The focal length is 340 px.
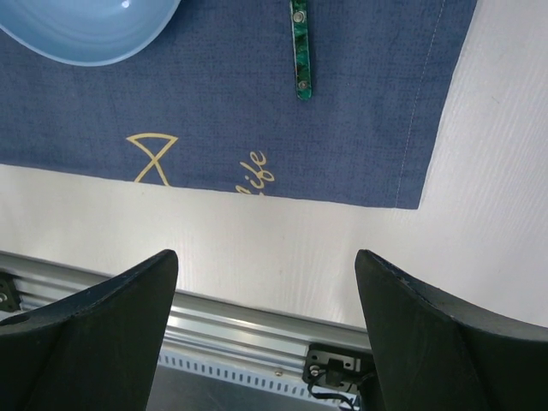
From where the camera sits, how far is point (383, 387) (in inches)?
4.51

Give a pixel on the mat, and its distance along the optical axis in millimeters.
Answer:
[257, 103], 272 millimeters

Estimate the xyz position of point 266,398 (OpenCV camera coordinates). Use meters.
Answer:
(-0.010, 0.273, 0.479)

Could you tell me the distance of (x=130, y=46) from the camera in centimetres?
24.8

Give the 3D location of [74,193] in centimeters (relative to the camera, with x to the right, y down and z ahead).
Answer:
(-21.6, -1.6, 35.9)

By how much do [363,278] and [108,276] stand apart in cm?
37.5

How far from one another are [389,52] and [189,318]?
0.37 m

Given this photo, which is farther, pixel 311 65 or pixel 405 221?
pixel 405 221

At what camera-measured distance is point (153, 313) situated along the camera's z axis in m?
0.12

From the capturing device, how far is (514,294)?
0.32 m

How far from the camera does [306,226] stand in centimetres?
32.5

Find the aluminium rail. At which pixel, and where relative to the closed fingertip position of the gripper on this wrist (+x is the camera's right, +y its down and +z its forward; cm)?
(240, 330), offset (-3.9, 13.2, 27.0)

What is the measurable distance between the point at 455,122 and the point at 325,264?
0.573 ft

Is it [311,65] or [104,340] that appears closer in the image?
[104,340]

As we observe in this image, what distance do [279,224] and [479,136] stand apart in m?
0.18

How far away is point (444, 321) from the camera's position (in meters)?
0.07

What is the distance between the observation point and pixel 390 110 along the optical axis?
0.26m

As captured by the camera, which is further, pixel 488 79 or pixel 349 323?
pixel 349 323

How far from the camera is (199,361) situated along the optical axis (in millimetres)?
461

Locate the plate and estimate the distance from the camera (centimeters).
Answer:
[86,30], 26.2 centimeters
